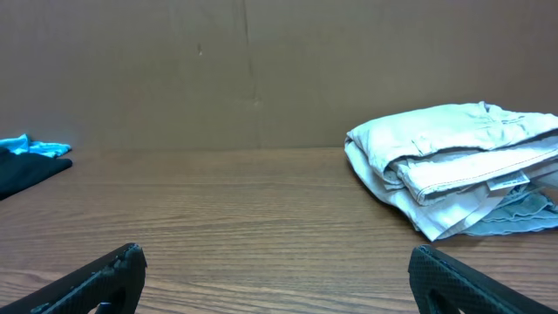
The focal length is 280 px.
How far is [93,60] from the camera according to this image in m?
0.604

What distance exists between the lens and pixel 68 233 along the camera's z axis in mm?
421

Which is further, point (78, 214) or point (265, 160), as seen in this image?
point (265, 160)

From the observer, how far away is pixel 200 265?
34.4cm

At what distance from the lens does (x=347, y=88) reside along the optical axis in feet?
1.852

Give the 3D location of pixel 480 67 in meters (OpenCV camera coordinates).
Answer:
(0.379, -0.164, 0.519)

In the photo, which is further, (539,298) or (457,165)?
(457,165)

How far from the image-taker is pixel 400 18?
1.626 feet

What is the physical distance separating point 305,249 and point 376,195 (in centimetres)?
14.2

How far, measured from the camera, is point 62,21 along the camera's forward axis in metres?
0.571

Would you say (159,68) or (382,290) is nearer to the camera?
(382,290)

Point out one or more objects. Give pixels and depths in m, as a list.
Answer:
- brown wall (261, 70): 0.566 m
- greyish-blue cloth (514, 212): 0.358 m

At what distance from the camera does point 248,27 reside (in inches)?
20.84

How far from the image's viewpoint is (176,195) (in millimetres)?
495

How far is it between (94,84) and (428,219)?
703 mm

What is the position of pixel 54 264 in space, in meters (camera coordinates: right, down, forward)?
(-0.289, 0.142, 0.364)

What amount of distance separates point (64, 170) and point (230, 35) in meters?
0.479

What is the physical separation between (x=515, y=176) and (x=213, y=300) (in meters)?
0.361
